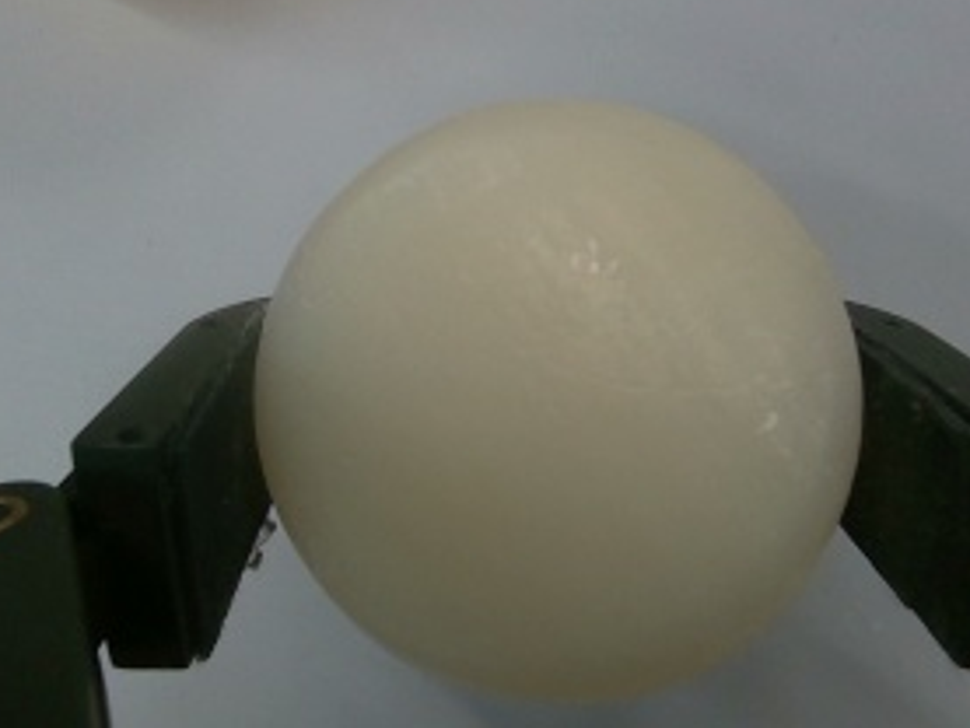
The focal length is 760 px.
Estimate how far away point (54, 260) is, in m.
0.17
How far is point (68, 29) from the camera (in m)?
0.18
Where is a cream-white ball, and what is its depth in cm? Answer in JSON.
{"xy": [558, 365], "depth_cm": 6.4}
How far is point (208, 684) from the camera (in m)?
0.14
